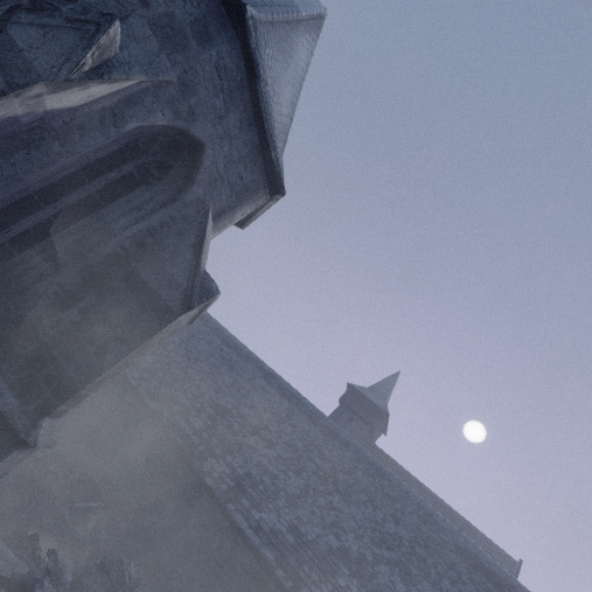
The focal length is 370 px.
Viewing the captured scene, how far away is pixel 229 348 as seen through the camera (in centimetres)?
2387

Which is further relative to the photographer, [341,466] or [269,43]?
[341,466]

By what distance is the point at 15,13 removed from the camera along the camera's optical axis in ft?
9.77

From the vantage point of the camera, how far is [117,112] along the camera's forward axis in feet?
14.6

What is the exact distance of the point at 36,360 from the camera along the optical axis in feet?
16.4

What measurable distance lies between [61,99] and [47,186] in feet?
4.91

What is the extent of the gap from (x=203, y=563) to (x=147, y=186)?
11.5 m

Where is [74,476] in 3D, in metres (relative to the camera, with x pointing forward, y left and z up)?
(11.20, 6.65, -5.40)

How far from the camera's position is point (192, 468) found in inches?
524

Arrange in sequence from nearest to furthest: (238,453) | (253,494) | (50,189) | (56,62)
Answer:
(56,62) < (50,189) < (253,494) < (238,453)

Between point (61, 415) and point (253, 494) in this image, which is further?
point (253, 494)

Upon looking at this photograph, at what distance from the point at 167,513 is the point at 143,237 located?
430 inches

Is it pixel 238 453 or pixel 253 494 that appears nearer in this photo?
pixel 253 494

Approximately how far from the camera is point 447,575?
45.5 ft

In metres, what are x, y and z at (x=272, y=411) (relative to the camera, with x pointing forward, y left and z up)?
(19.13, 1.23, -5.87)

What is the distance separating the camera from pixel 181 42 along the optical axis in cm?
466

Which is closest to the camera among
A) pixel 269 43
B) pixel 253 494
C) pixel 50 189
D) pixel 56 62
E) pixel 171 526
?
pixel 56 62

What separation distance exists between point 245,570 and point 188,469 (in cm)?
377

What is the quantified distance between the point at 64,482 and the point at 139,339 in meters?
7.85

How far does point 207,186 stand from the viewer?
602 centimetres

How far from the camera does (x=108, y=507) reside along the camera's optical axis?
12230mm

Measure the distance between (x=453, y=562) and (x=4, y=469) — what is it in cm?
1608

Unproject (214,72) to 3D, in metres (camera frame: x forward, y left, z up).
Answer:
(5.07, 1.13, 3.07)
